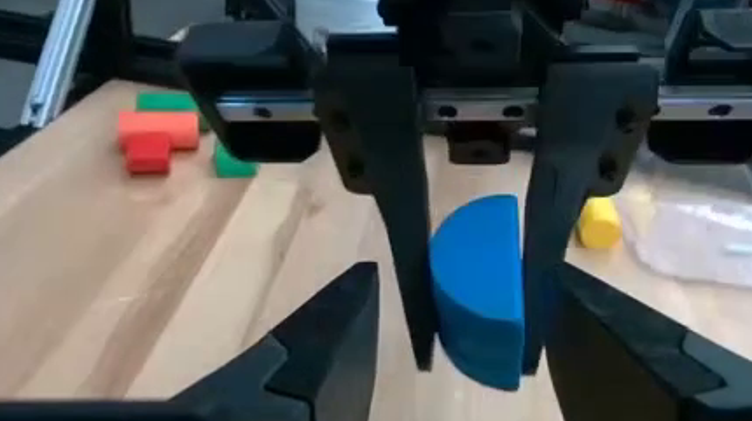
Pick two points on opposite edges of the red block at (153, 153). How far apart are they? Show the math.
Physical size ≈ 3.2 cm
Edges: (125, 153), (170, 153)
Apparent size = 170 - 125 = 45 px
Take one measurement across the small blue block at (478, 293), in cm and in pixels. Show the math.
Physical size ≈ 2.0 cm
Edges: (435, 294), (522, 292)
Apparent size = sqrt((522 - 435)^2 + (294 - 292)^2) = 87 px
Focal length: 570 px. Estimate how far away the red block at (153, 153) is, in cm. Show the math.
Distance = focal length * physical size / apparent size = 570 * 3.2 / 45 = 40.5 cm
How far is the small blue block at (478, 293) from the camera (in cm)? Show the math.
Distance = focal length * physical size / apparent size = 570 * 2.0 / 87 = 13.1 cm
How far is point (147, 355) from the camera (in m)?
0.295
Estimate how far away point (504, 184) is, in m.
0.500
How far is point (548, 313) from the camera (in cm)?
10.0
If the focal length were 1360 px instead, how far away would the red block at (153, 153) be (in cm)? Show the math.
Distance = focal length * physical size / apparent size = 1360 * 3.2 / 45 = 96.7 cm
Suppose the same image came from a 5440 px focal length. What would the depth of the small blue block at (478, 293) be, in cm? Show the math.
Distance = focal length * physical size / apparent size = 5440 * 2.0 / 87 = 125.1 cm
